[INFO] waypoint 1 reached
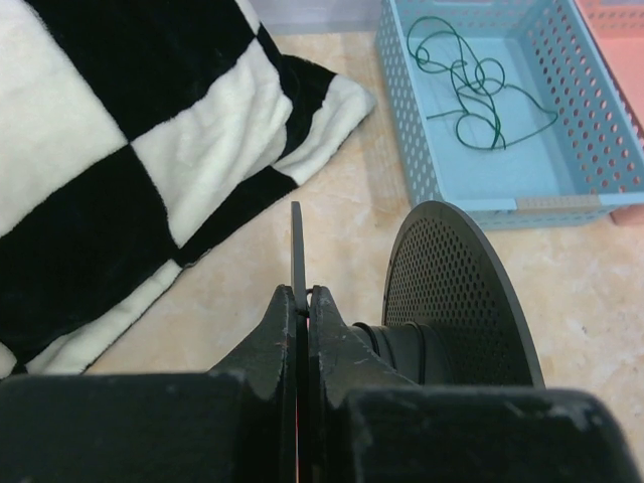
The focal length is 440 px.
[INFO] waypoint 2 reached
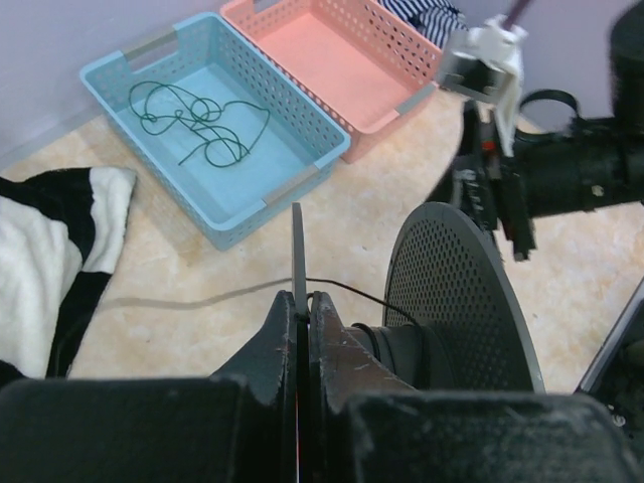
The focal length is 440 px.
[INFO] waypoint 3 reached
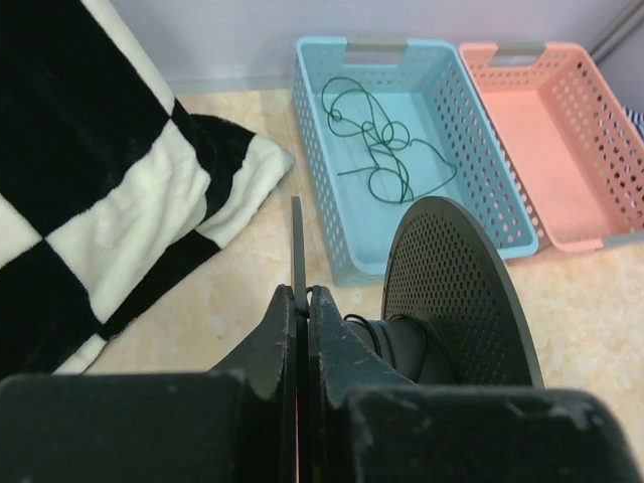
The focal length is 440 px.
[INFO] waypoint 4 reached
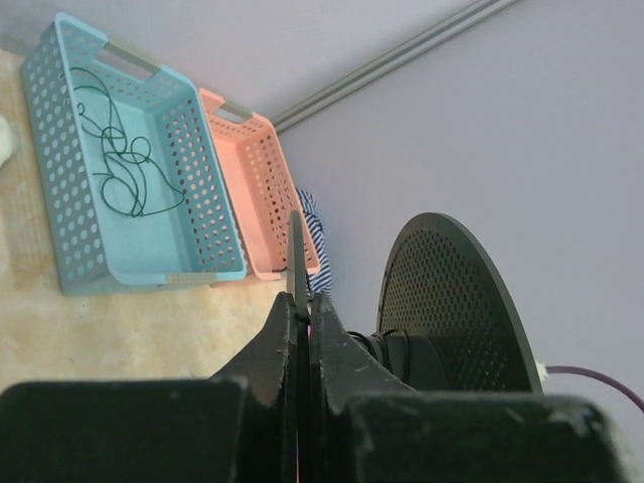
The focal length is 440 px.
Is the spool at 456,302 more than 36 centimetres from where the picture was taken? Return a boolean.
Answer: false
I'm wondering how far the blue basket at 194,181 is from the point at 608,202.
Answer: roughly 66.4 centimetres
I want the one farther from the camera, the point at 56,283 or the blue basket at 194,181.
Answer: the blue basket at 194,181
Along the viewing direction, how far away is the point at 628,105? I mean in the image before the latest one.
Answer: roughly 73.5 centimetres
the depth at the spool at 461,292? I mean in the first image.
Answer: roughly 16.4 centimetres
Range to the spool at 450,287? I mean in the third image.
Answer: roughly 19.0 centimetres
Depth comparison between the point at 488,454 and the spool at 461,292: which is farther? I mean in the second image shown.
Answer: the spool at 461,292
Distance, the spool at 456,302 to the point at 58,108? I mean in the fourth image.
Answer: roughly 43.0 centimetres
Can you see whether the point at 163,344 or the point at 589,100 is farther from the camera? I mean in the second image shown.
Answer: the point at 589,100
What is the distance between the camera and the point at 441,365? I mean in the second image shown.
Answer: roughly 17.0 centimetres
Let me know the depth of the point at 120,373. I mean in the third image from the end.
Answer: roughly 46.3 centimetres
